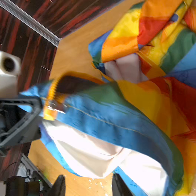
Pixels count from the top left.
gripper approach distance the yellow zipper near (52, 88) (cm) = 8
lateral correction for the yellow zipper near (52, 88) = left
